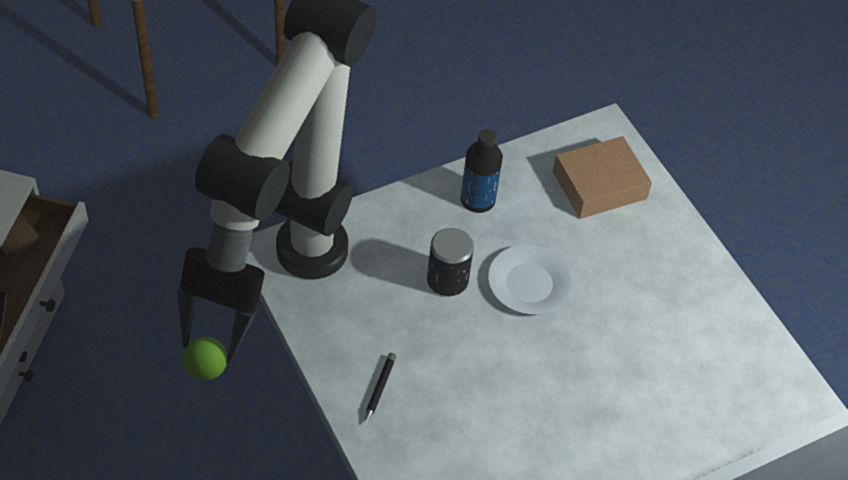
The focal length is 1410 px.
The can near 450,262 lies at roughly 2.37 meters from the camera.
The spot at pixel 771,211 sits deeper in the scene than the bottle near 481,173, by 1.20 meters.
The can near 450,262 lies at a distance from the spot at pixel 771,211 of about 1.57 meters.
